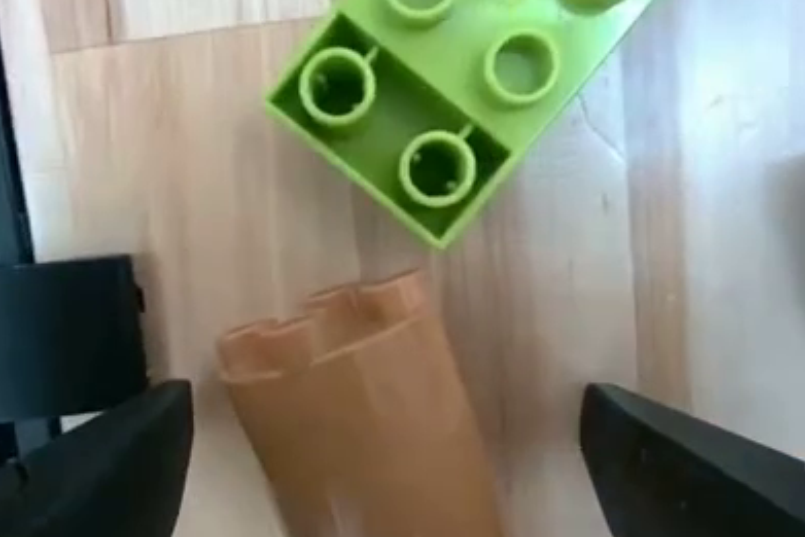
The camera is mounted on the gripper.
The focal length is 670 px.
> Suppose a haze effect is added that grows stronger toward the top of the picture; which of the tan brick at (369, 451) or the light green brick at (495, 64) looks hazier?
The light green brick
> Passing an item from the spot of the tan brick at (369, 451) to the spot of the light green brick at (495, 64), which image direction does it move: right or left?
Right
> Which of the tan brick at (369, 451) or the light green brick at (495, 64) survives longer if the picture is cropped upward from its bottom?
The light green brick
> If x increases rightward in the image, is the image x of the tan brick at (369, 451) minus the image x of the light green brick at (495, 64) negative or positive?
Negative
